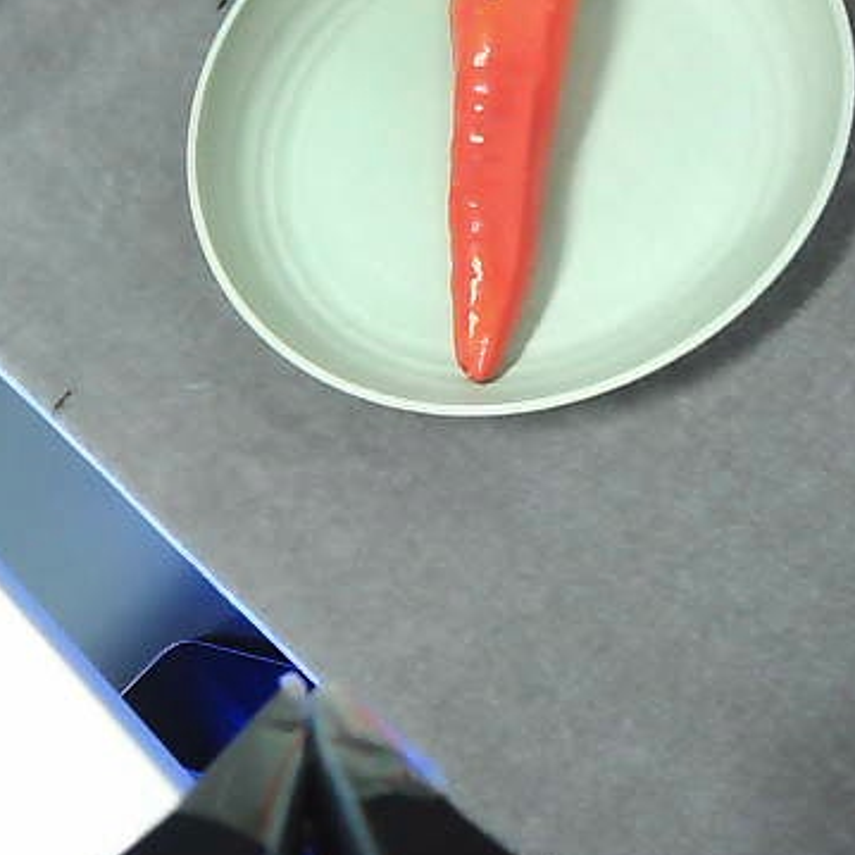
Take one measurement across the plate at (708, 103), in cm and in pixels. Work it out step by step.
True size ≈ 18.9 cm
Edges: (189, 176), (834, 176)
Size in the image = 834 − 189 = 645 px
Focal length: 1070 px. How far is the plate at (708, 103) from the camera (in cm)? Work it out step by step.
Distance = focal length × true size ÷ size in the image = 1070 × 18.9 ÷ 645 = 31.4 cm
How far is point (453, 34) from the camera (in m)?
0.326
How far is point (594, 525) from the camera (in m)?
0.310
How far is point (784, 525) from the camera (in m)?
0.296
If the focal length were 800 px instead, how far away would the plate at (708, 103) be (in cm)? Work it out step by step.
Distance = focal length × true size ÷ size in the image = 800 × 18.9 ÷ 645 = 23.4 cm
